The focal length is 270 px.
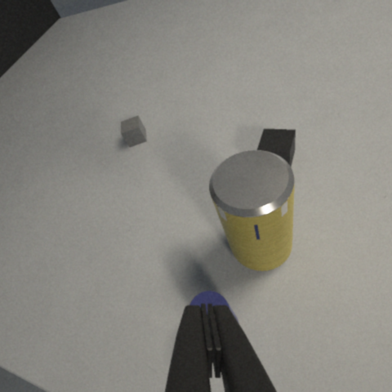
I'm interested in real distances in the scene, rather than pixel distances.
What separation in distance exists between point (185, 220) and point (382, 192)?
0.225m

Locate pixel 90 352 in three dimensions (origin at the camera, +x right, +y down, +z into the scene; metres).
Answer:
(-0.115, 0.171, 0.290)

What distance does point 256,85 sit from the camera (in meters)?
0.478

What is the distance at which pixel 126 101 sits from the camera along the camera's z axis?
56.6cm

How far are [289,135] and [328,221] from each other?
4.38 inches

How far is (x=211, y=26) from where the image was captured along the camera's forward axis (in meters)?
0.654

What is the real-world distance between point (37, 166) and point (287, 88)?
1.583ft

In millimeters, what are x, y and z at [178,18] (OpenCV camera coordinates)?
(-49, -482, 736)

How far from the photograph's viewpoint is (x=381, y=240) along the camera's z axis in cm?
28.4

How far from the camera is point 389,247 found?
27.8 cm

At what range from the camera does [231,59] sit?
54.8cm

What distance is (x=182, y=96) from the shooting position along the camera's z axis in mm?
520

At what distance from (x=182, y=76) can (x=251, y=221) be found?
449 mm

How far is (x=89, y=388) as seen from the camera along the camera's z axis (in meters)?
0.270

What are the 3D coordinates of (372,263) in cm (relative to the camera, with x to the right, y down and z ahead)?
(17.0, 6.5, 27.4)

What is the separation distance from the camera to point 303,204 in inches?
12.90
